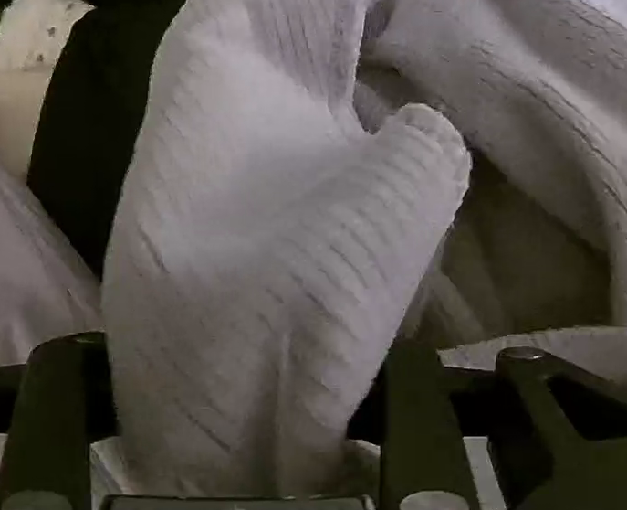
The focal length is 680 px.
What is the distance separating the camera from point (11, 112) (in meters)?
0.276

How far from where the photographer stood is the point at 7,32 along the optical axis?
0.937 ft

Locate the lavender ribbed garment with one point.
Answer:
[548, 90]

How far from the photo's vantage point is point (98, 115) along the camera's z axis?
251 mm

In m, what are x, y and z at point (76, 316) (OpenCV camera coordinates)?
(-0.077, 0.022, 0.214)

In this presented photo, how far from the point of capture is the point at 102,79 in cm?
25.5

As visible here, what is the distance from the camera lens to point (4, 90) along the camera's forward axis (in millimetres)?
280

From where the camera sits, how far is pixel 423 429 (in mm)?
81

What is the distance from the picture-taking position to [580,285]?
16.6cm

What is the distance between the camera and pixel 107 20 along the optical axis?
268mm
